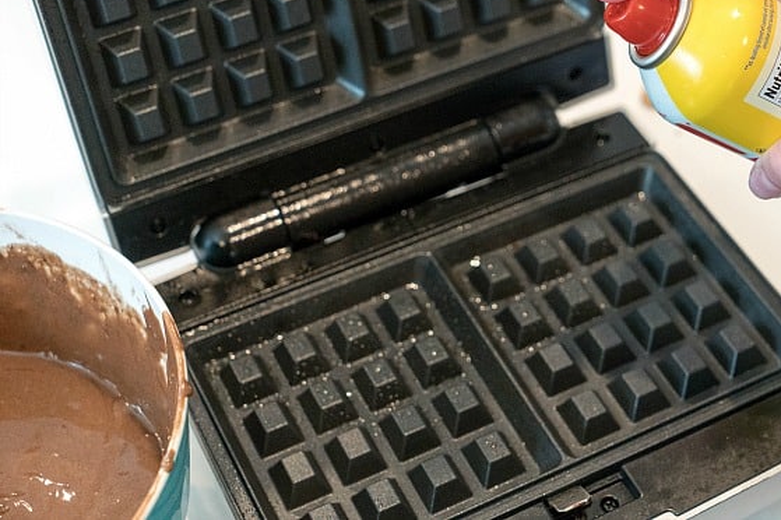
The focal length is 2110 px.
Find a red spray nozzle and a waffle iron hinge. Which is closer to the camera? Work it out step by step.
Red spray nozzle: pixel (644, 17), depth ≈ 72.4 cm
Waffle iron hinge: pixel (375, 186), depth ≈ 85.5 cm
Depths: 72.4 < 85.5
Closer to the camera: red spray nozzle
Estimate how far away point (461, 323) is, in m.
0.835
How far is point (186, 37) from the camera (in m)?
0.805
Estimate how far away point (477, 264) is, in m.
0.859
